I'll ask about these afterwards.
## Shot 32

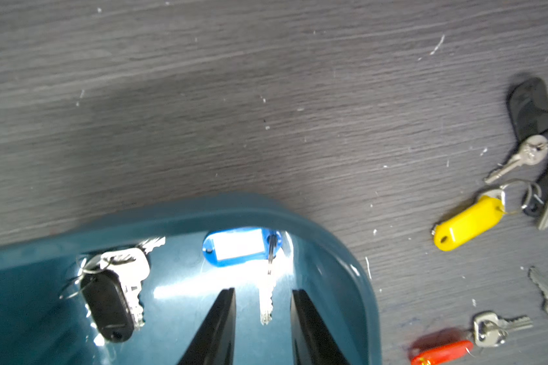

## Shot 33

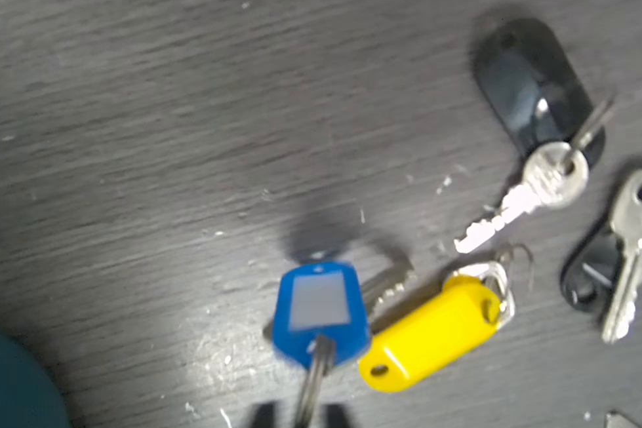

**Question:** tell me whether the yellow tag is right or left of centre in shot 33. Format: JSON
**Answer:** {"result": "right"}

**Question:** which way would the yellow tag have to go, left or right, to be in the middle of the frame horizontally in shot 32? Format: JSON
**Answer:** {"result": "left"}

